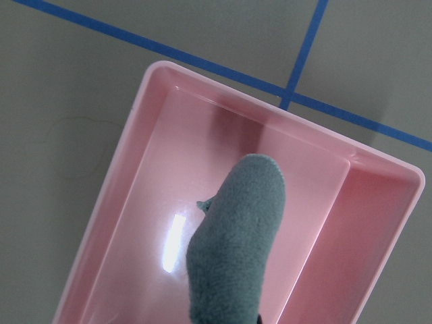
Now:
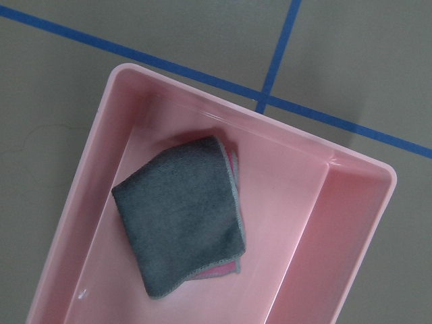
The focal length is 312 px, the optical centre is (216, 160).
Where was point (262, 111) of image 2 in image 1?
[286, 108]
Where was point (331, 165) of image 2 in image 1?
[352, 163]
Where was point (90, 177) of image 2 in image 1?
[120, 173]
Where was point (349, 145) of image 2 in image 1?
[372, 144]
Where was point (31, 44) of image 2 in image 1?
[54, 35]
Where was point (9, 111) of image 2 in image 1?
[32, 103]
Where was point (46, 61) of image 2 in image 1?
[70, 52]
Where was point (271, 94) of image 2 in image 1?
[295, 91]
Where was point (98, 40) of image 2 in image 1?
[122, 33]
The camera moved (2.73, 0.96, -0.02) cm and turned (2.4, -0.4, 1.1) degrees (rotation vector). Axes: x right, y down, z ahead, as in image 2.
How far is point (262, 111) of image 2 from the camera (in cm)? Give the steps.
In image 1: (286, 108)
Lens distortion: small
Corrected for the turn = (286, 108) rotated by (-2.4, 0.4, -1.1) degrees = (287, 120)
Parallax in x = 287 - 262 = 25 px
Pixels from centre = 287 - 216 = 71 px
Depth = (focal length × move right - pixels from centre × move ahead) / parallax = (312 × 2.73 - 71 × (-0.02)) / 25 = (851.76 - (-1.42)) / 25 = 853.18 / 25 = 34.1 cm
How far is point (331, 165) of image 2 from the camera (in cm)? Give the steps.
In image 1: (352, 163)
Lens distortion: small
Corrected for the turn = (352, 163) rotated by (-2.4, 0.4, -1.1) degrees = (355, 173)
Parallax in x = 355 - 331 = 24 px
Pixels from centre = 355 - 216 = 139 px
Depth = (focal length × move right - pixels from centre × move ahead) / parallax = (312 × 2.73 - 139 × (-0.02)) / 24 = (851.76 - (-2.78)) / 24 = 854.54 / 24 = 35.6 cm
